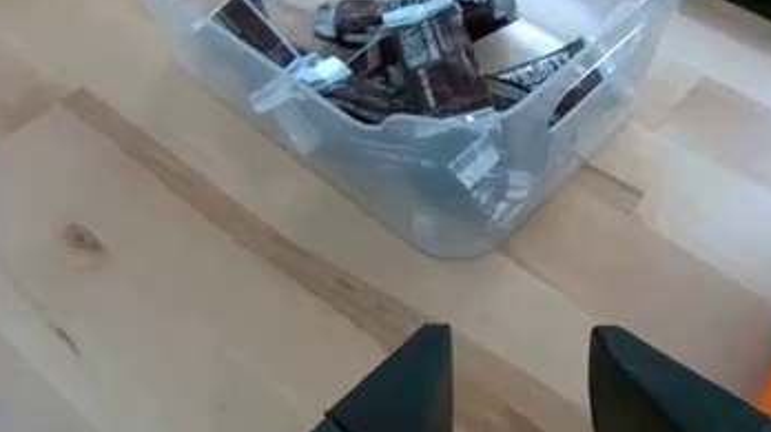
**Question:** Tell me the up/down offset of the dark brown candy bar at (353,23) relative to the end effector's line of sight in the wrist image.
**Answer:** up 0.036 m

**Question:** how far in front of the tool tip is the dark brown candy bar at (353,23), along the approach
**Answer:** 0.223 m

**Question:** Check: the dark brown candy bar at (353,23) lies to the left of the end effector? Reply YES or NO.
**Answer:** YES

